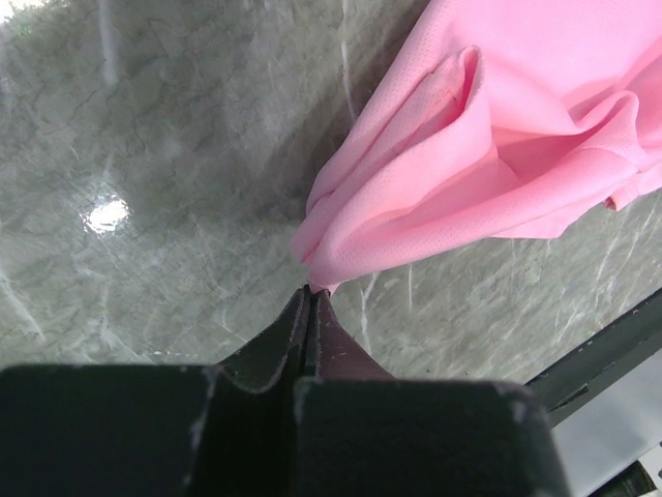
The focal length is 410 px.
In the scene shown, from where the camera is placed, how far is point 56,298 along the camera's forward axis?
151 millimetres

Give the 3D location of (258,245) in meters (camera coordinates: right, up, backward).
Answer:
(-0.031, 0.002, -0.174)

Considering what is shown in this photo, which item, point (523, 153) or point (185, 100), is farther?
point (523, 153)

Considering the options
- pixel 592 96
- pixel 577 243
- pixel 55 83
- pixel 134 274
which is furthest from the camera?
pixel 577 243

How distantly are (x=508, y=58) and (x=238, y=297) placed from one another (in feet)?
0.502

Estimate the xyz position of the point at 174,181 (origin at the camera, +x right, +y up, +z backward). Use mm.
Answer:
(-56, 25, -146)

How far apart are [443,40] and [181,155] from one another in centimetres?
10.0

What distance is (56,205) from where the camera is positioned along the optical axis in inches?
5.29

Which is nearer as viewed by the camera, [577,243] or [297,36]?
[297,36]

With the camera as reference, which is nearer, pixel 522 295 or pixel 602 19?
pixel 602 19

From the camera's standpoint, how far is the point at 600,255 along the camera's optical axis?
0.966ft

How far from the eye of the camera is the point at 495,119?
0.164m

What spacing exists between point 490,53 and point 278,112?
0.087 metres

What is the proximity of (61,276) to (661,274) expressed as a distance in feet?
1.458

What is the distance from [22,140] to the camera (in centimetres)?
12.1

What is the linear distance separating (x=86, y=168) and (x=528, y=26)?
0.174 meters

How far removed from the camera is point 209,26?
0.410ft

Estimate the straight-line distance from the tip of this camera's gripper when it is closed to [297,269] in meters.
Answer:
0.043

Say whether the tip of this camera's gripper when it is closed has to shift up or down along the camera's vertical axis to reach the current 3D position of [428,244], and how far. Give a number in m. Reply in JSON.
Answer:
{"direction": "up", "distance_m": 0.020}

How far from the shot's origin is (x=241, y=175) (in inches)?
6.10

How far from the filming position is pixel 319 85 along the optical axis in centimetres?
14.8

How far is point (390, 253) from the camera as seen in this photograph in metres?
0.140

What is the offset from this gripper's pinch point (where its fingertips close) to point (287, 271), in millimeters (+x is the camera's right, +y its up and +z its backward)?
(-14, 8, -39)

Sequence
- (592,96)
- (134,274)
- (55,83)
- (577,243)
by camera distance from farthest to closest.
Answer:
(577,243) → (592,96) → (134,274) → (55,83)

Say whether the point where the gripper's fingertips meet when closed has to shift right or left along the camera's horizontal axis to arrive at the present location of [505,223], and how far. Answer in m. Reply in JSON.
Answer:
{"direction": "right", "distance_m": 0.071}

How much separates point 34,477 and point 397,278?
0.656ft

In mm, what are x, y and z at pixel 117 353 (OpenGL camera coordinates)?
(-92, -45, -175)
